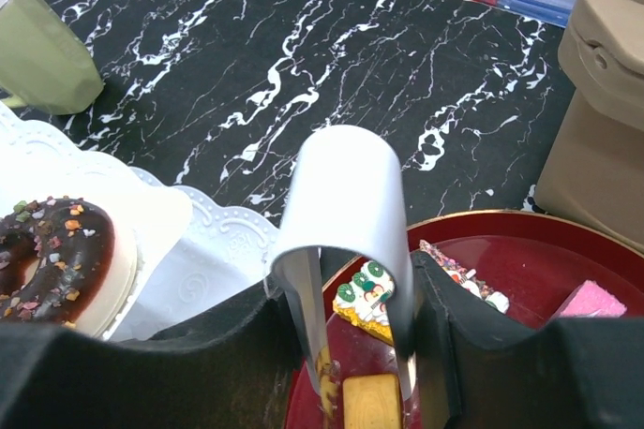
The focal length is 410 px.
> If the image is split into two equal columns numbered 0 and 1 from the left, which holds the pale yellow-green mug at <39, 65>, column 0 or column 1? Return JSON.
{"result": "column 0"}
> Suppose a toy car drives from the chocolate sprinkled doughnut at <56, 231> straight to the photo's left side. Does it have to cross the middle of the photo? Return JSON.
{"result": "no"}
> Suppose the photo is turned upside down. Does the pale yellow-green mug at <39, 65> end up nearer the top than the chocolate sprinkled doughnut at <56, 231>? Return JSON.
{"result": "no"}
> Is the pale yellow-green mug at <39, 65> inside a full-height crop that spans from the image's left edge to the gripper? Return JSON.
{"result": "yes"}
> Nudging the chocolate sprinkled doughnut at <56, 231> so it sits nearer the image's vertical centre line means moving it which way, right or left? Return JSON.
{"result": "right"}
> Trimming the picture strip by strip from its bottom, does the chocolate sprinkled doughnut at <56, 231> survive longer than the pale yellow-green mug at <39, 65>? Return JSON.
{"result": "no"}
